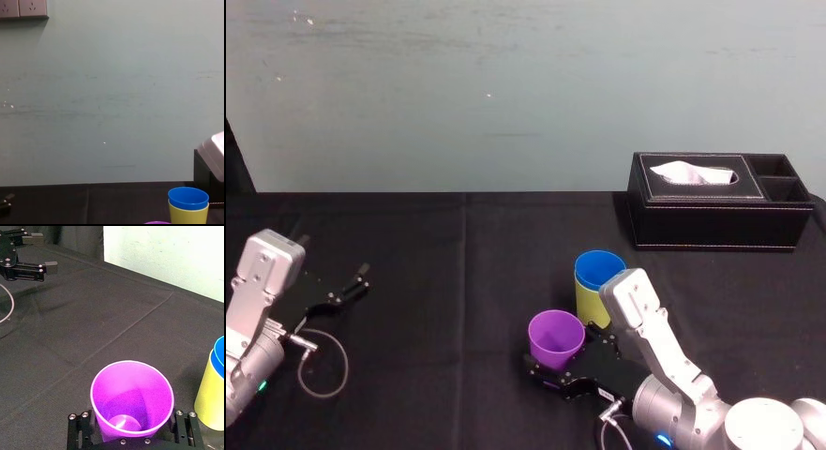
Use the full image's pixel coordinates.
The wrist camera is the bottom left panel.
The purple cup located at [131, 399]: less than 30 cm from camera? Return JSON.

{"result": true}

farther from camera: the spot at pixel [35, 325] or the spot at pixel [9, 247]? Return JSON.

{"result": "spot at pixel [35, 325]"}

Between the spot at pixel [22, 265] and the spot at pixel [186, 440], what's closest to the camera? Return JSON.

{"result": "spot at pixel [186, 440]"}

